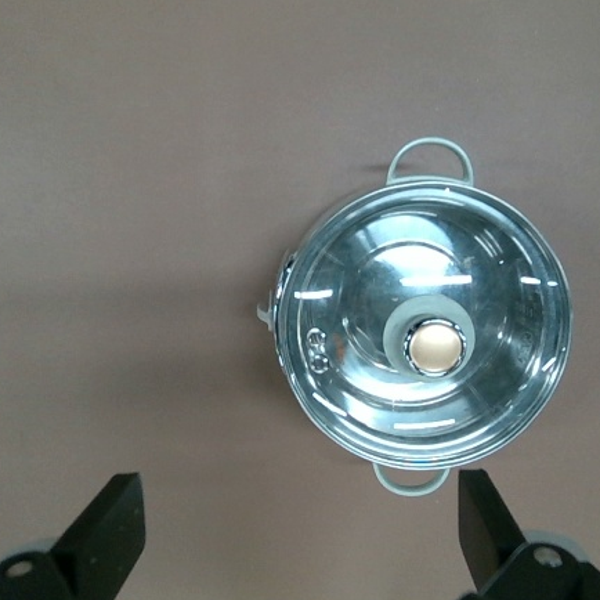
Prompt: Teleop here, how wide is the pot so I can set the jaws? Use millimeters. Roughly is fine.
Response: 242

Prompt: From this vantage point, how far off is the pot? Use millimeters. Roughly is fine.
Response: 395

